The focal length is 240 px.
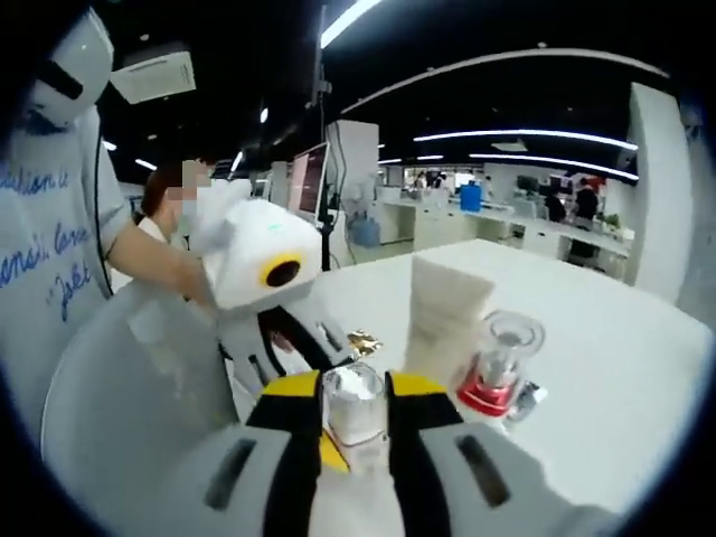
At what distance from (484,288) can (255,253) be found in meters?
0.12

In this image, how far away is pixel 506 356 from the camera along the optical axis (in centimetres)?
9.6

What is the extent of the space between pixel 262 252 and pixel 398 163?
18.673ft

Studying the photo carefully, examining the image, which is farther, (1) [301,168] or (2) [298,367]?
(1) [301,168]

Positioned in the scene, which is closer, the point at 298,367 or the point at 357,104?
the point at 298,367

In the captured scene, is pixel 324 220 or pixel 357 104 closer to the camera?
pixel 324 220

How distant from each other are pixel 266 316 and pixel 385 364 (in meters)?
0.21

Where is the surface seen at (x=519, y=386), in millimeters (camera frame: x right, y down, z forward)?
(94, 69, 97)

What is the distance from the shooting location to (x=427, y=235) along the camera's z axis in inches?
113.25

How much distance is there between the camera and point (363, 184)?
422.2 cm

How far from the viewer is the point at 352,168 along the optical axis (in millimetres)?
4179

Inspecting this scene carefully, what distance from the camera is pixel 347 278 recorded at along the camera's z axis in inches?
24.69

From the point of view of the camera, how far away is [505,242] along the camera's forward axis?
313.1 centimetres

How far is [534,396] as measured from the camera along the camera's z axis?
0.20m

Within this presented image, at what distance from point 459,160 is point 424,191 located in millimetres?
2747

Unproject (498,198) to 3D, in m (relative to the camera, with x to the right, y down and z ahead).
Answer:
(3.212, -1.528, 4.423)

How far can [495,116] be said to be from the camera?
3.09m
